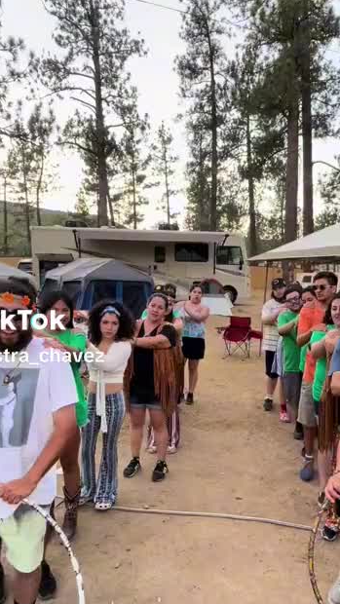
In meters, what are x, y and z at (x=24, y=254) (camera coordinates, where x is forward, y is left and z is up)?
(41.41, 12.99, 4.07)

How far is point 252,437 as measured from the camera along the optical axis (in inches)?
209

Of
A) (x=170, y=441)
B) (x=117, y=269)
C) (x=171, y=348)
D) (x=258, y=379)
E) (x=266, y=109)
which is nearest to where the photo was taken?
(x=171, y=348)

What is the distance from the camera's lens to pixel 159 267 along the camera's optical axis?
60.1 ft

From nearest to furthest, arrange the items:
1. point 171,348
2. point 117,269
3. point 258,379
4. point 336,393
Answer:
point 336,393
point 171,348
point 258,379
point 117,269

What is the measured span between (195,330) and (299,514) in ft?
10.7

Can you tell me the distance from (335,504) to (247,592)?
2.95 feet

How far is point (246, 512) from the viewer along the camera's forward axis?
356 centimetres

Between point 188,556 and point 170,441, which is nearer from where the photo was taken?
point 188,556

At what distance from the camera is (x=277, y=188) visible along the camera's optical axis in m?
34.2

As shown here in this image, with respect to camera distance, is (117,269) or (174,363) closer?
(174,363)

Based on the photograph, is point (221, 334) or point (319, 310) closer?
point (319, 310)

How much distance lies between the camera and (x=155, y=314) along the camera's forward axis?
414 cm

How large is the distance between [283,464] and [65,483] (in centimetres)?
239

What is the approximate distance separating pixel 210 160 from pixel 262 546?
2691 centimetres

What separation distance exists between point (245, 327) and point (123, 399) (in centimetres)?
682

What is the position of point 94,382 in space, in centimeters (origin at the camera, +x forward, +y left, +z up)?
(354, 59, -66)

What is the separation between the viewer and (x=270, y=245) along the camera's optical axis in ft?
132

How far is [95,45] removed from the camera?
70.4 ft

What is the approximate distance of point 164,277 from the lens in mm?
18243

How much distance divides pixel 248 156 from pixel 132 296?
9298mm

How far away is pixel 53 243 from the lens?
59.0 ft

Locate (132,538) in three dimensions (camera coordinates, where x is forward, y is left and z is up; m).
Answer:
(3.21, 0.28, -1.79)
